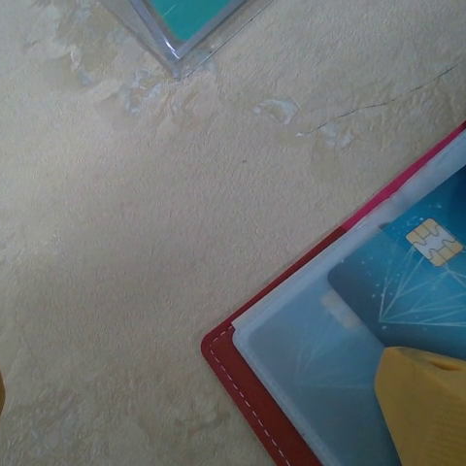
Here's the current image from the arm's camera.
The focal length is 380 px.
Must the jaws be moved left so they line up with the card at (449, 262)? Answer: No
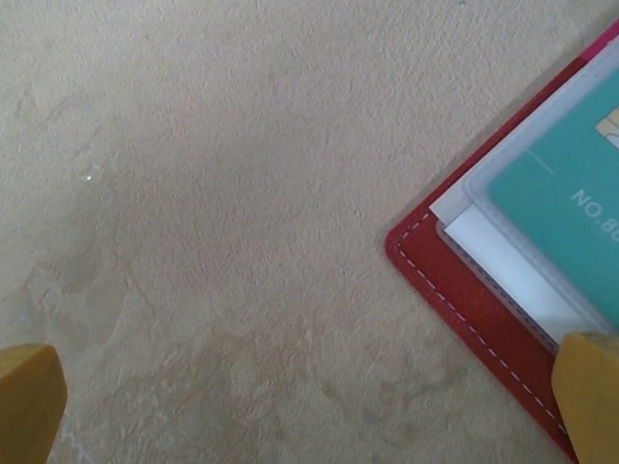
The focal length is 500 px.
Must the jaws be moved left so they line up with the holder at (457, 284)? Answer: No
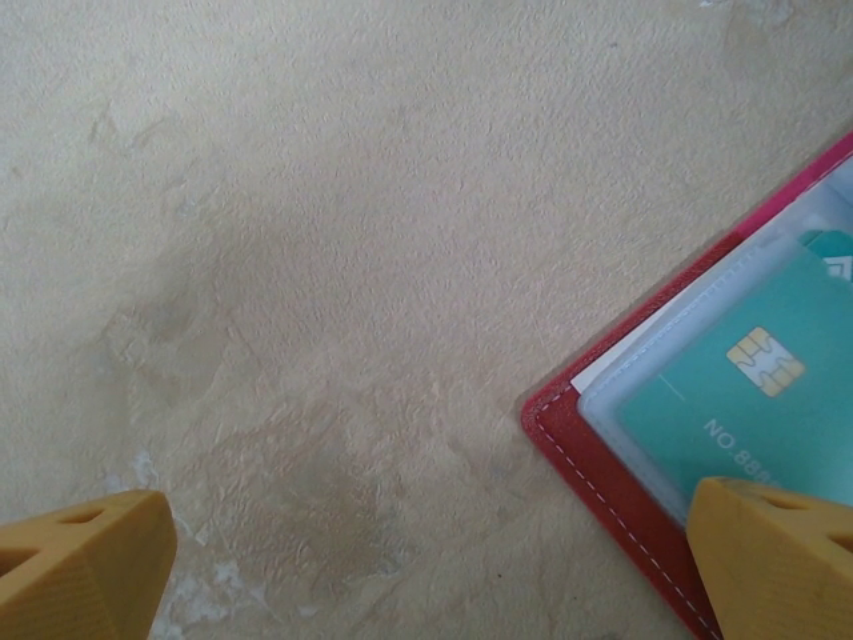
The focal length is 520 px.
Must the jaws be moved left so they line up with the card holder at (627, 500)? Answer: No
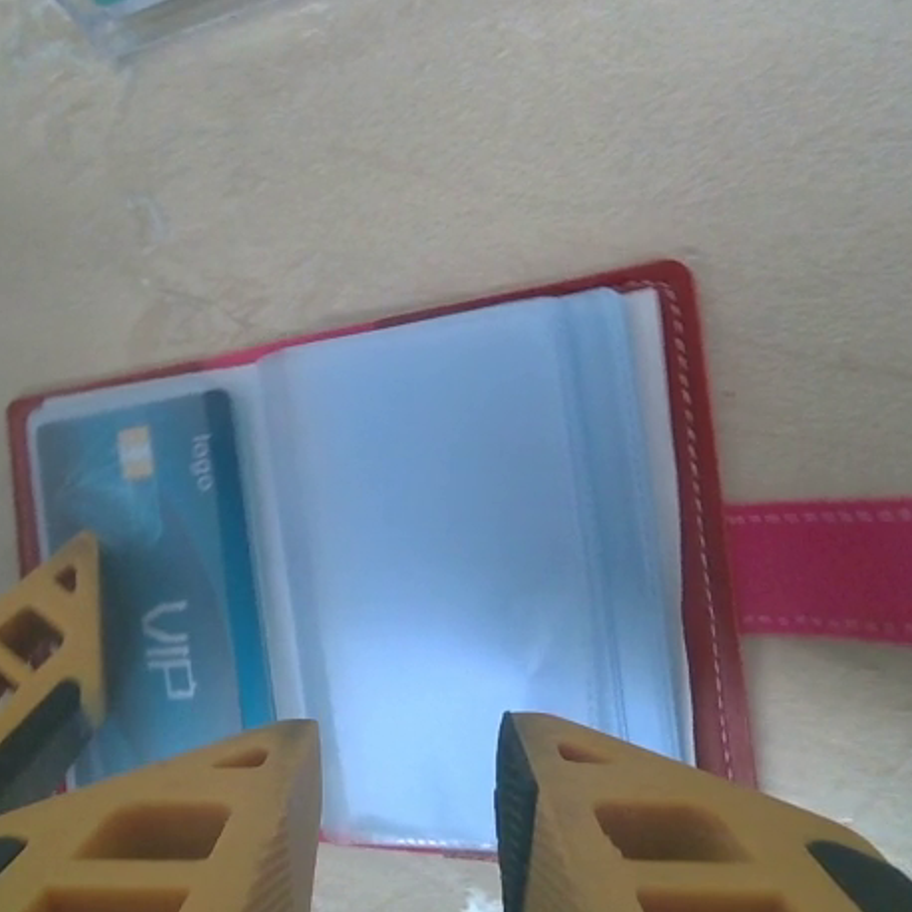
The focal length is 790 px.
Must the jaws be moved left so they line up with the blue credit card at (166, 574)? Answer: Yes
